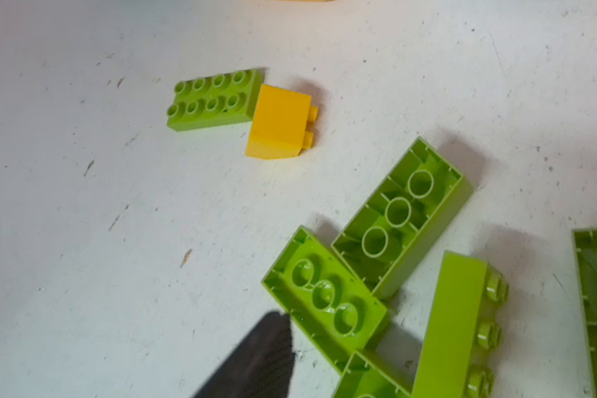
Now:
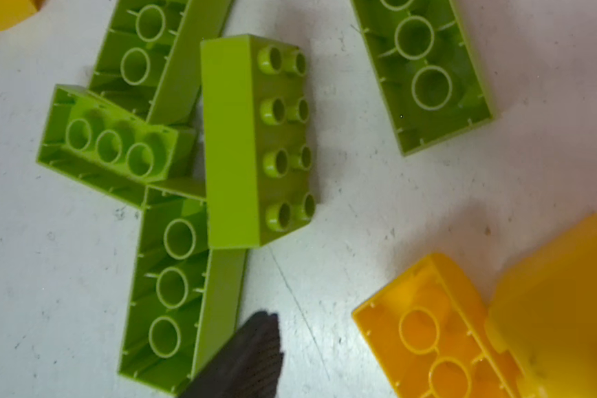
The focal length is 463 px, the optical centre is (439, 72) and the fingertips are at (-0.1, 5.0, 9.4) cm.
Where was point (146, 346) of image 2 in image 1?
out of view
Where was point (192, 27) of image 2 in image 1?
[429, 229]
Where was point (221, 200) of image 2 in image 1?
out of view
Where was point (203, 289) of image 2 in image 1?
out of view
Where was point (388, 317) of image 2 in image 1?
out of view
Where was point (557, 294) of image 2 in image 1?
out of view
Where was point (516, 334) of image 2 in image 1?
out of view
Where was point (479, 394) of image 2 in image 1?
out of view
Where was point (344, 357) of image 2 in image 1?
out of view
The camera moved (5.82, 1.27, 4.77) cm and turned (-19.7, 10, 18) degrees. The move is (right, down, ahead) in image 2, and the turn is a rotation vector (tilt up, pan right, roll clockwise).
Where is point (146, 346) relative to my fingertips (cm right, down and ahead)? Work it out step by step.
In image 1: out of view, so can't triangulate
Depth ≈ 16.9 cm
Right of the camera ≈ -10.7 cm
Down from the camera ≈ 9.4 cm
Offset = (right, down, depth) − fingertips = (-10.7, 9.4, 16.9) − (-0.1, 5.0, 9.4) = (-10.6, 4.4, 7.5) cm
Is that point where the fingertips would close? no
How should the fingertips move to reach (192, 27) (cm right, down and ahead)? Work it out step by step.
In image 1: (429, 229)
Lens distortion: small
Without the rotation = (429, 229) rotated by (19.7, -10, -18) degrees = (373, 75)
Disparity in x = 373 − 192 = 181 px
Pixels from centre = 373 − 439 = -66 px
Depth = (focal length × move right − pixels from centre × move ahead) / disparity = (463 × 5.82 − (-66) × 4.77) / 181 = (2694.66 − (-314.82)) / 181 = 3009.48 / 181 = 16.6 cm
Right of the camera = (x − centre x) × depth / focal length = (192 − 439) × 16.6 / 463 = -8.9 cm
Down from the camera = (y − centre y) × depth / focal length = (27 − 72) × 16.6 / 463 = -1.6 cm
Offset = (right, down, depth) − fingertips = (-8.9, -1.6, 16.6) − (-0.1, 5.0, 9.4) = (-8.8, -6.6, 7.2) cm
Is that point where the fingertips would close? no
